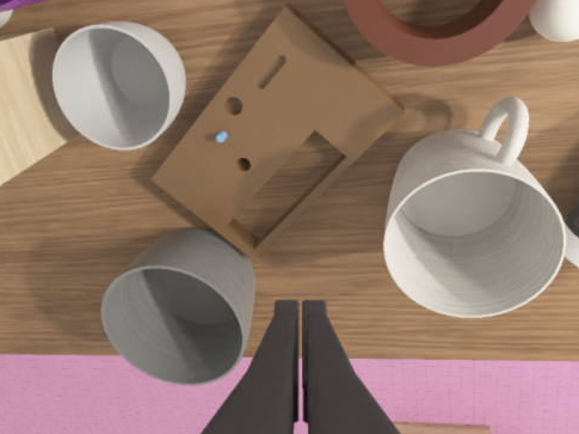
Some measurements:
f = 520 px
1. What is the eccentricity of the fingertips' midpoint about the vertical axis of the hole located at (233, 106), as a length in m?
0.078 m
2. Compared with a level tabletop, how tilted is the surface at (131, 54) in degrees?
0 deg
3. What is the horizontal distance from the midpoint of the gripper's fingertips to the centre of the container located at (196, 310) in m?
0.203 m
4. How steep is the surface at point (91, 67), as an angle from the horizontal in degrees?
71 deg
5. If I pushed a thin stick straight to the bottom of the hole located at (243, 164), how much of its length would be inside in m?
0.014 m
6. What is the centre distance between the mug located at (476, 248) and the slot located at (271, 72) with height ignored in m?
0.151 m
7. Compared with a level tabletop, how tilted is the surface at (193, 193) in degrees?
0 deg
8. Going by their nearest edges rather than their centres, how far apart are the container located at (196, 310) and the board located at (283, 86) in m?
0.006 m
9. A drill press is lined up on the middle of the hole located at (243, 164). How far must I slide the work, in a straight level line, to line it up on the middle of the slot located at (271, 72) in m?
0.071 m
